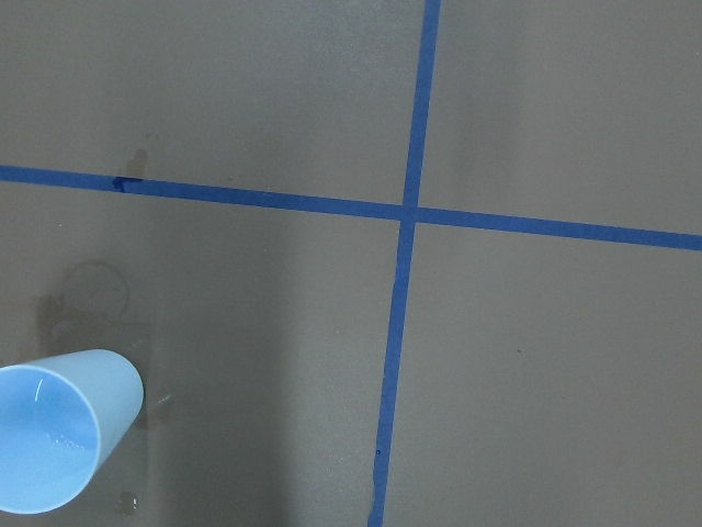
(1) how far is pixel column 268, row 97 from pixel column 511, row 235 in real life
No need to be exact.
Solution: I'd say 182 millimeters.
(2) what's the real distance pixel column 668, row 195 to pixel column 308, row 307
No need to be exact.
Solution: roughly 248 millimeters
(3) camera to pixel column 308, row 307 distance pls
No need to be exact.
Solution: The depth is 334 millimeters.
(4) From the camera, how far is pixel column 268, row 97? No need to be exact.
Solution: Maybe 324 millimeters.
